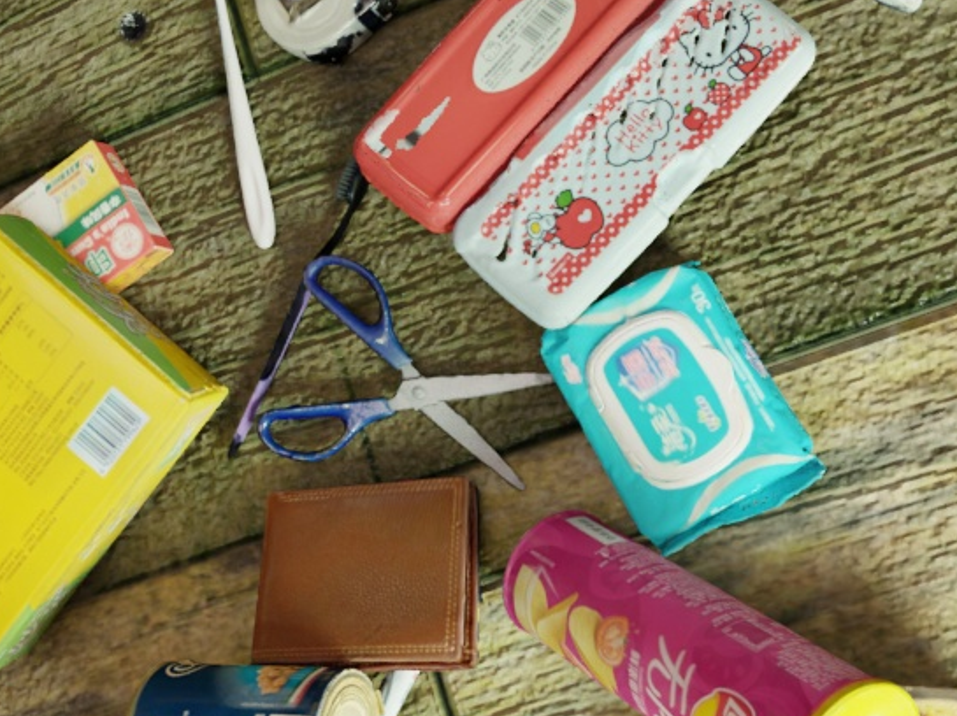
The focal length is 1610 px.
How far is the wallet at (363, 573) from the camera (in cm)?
84.7
